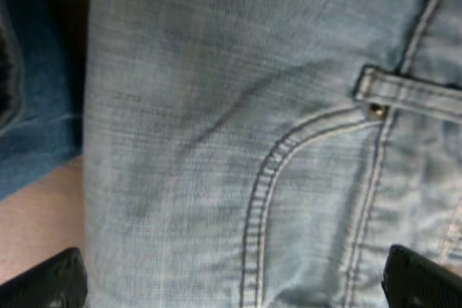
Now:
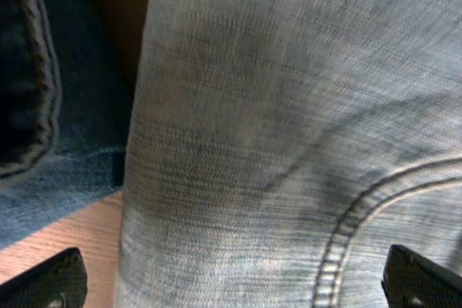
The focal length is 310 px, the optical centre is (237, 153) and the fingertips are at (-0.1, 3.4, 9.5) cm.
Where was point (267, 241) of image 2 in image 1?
[203, 183]
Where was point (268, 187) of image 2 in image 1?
[200, 139]
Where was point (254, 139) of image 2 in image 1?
[185, 101]
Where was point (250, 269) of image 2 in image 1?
[191, 205]
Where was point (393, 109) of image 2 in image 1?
[292, 73]
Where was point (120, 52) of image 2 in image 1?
[69, 36]
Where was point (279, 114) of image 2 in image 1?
[204, 80]
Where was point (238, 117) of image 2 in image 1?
[170, 83]
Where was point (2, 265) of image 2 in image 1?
out of view
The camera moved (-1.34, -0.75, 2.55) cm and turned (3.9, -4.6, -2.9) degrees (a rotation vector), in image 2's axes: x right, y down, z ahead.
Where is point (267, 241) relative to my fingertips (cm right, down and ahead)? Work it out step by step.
Match in image 1: (203, 183)
Lens distortion: small
Without the rotation = (203, 183) rotated by (-3.9, 4.6, 2.9) degrees = (226, 203)
Shift in x = 226 - 267 = -41 px
Pixels from centre = 226 - 237 = -11 px
Depth = (focal length · move right - pixels from centre · move ahead) / shift = (310 · (-1.34) - (-11) · 2.55) / (-41) = (-415.4 - (-28.05)) / (-41) = -387.35 / (-41) = 9.4 cm
Right of the camera = (x - centre x) · depth / focal length = (267 - 237) · 9.4 / 310 = 0.9 cm
Down from the camera = (y - centre y) · depth / focal length = (241 - 153) · 9.4 / 310 = 2.7 cm
Offset = (right, down, depth) - fingertips = (0.9, 2.7, 9.4) - (-0.1, 3.4, 9.5) = (1.0, -0.7, -0.1) cm
Between the fingers? yes
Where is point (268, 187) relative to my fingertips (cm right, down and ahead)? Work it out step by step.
Match in image 1: (200, 139)
Lens distortion: small
Without the rotation = (200, 139) rotated by (-3.9, 4.6, 2.9) degrees = (225, 159)
Shift in x = 225 - 268 = -43 px
Pixels from centre = 225 - 237 = -12 px
Depth = (focal length · move right - pixels from centre · move ahead) / shift = (310 · (-1.34) - (-12) · 2.55) / (-43) = (-415.4 - (-30.6)) / (-43) = -384.8 / (-43) = 8.9 cm
Right of the camera = (x - centre x) · depth / focal length = (268 - 237) · 8.9 / 310 = 0.9 cm
Down from the camera = (y - centre y) · depth / focal length = (187 - 153) · 8.9 / 310 = 1.0 cm
Offset = (right, down, depth) - fingertips = (0.9, 1.0, 8.9) - (-0.1, 3.4, 9.5) = (1.0, -2.4, -0.6) cm
Between the fingers? no
